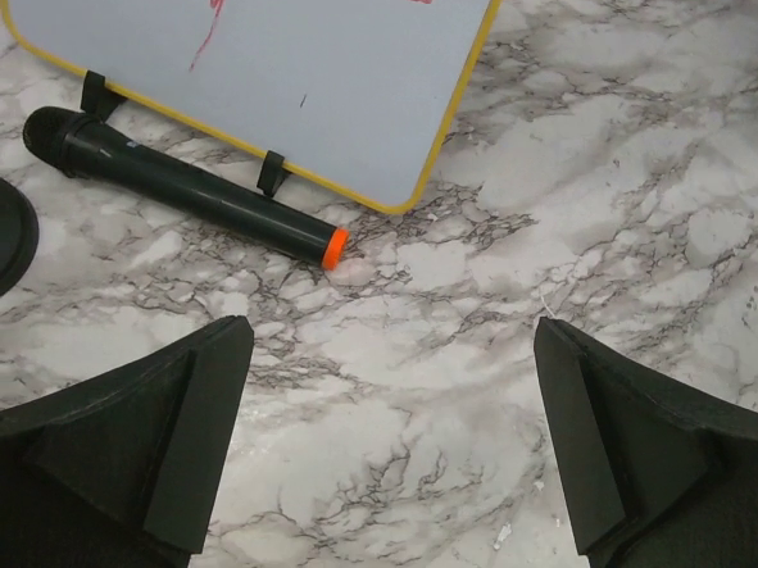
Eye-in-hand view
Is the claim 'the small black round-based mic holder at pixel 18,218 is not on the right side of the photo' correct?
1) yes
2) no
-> 1)
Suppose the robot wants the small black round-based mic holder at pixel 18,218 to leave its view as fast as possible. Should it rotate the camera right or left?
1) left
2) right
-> 2)
